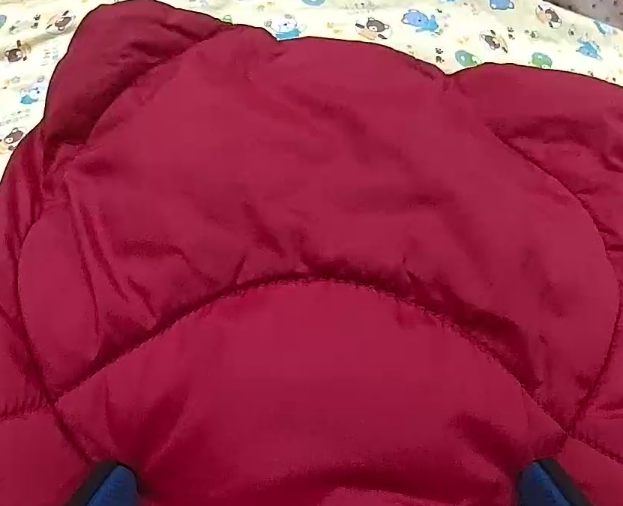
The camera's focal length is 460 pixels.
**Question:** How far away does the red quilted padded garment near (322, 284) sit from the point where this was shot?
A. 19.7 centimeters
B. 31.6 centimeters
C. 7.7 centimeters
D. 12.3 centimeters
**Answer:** D

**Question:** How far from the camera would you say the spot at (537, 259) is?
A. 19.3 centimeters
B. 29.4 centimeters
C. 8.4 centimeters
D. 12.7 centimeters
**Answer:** D

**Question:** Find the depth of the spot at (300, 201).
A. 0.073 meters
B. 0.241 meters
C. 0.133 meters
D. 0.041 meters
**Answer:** C

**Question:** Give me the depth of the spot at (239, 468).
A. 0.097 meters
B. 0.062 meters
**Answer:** A

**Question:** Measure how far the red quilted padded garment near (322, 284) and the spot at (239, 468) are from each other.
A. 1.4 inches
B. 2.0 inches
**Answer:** B

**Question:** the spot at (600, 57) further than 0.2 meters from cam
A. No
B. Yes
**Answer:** B

